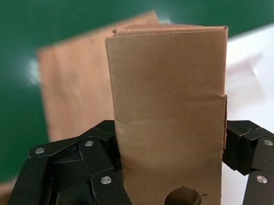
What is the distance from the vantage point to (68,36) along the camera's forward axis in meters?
0.592

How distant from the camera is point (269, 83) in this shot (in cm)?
50.0

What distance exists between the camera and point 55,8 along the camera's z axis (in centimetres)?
59.6

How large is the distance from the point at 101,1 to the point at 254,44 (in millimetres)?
359

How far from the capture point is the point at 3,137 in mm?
636

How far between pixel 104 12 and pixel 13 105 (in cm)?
32.0

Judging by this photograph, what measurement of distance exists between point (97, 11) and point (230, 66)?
13.02 inches

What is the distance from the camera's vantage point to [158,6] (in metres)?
0.545

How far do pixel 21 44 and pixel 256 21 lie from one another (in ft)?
1.815

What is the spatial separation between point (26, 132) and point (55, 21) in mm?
284

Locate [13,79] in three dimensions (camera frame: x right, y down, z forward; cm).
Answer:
(-30.4, -5.7, 62.4)

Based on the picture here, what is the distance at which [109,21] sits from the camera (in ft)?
1.869

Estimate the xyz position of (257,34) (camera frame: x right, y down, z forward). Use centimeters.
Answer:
(26.0, -14.6, 50.2)

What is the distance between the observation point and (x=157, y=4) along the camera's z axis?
0.545 metres

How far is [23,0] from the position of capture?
614 millimetres

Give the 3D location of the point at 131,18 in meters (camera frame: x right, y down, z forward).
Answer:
(-0.013, -0.193, 0.560)

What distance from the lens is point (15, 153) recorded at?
63.1 cm

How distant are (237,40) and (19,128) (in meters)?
0.559
